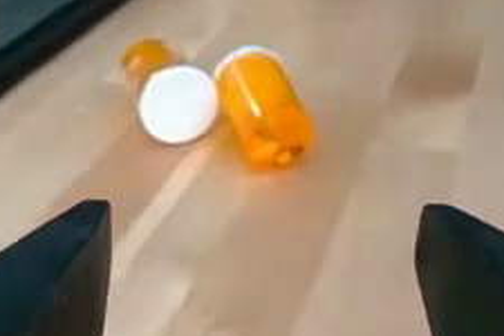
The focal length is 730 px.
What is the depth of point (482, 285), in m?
0.085
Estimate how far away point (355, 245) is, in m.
0.337
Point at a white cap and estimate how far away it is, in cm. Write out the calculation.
Pixel: (180, 92)
Opposite edges: (137, 104), (216, 104)
Apparent span = 216 - 137 = 79 px
Physical span ≈ 4.5 cm
Distance = focal length · physical span / apparent span = 730 · 4.5 / 79 = 41.6 cm
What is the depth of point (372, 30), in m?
0.548
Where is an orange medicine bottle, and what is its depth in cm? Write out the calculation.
Pixel: (265, 110)
Opposite edges: (233, 51), (293, 164)
Apparent span = √((293 - 233)² + (164 - 51)²) = 128 px
Physical span ≈ 7.4 cm
Distance = focal length · physical span / apparent span = 730 · 7.4 / 128 = 42.2 cm
